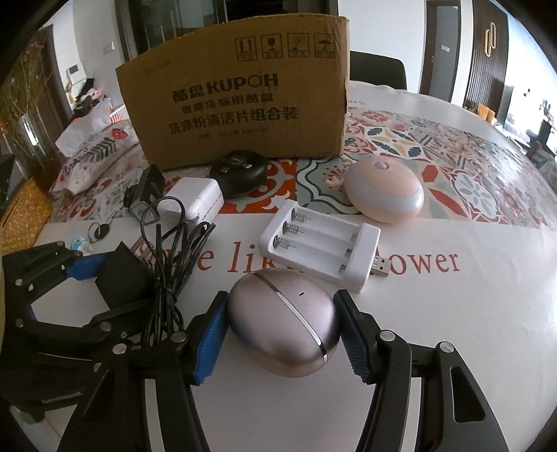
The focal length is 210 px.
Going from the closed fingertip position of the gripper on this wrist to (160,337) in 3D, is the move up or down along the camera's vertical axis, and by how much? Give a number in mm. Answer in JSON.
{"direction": "down", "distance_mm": 20}

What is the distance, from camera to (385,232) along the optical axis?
0.155m

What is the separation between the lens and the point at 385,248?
0.146 m

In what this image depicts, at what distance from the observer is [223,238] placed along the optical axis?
162 mm

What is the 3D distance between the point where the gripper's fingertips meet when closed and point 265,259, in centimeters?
3.3

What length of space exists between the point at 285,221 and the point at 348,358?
0.099 m

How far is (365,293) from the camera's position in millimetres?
128

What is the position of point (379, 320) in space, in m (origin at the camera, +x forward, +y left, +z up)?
(0.116, -0.060, -0.050)

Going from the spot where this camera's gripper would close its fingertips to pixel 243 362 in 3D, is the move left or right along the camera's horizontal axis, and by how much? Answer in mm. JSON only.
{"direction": "left", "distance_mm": 23}

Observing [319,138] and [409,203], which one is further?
[319,138]

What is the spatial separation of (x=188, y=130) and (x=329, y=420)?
267 mm

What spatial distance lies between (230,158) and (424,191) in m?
0.197

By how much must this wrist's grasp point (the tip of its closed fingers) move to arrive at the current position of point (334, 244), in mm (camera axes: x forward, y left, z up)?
(15, -35, 33)

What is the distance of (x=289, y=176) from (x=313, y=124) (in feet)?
0.186

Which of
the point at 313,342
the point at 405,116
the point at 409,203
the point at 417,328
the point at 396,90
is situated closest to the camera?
the point at 313,342

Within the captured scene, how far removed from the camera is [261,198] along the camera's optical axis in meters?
0.187

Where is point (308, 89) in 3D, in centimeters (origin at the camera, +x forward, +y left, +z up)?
(14.9, -2.3, 12.8)

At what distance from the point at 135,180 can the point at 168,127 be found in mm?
105

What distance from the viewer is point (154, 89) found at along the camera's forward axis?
145mm

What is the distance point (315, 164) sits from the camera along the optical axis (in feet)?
0.701

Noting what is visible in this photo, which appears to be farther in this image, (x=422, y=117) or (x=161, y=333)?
(x=422, y=117)

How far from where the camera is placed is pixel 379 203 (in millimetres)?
145

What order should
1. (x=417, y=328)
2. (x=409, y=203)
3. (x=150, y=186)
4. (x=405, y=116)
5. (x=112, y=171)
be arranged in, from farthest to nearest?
(x=405, y=116) > (x=112, y=171) > (x=150, y=186) > (x=409, y=203) > (x=417, y=328)

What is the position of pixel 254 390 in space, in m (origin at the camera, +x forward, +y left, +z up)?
(0.097, 0.015, -0.084)

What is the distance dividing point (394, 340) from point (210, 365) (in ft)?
0.245

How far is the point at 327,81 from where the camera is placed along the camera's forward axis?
0.461 feet
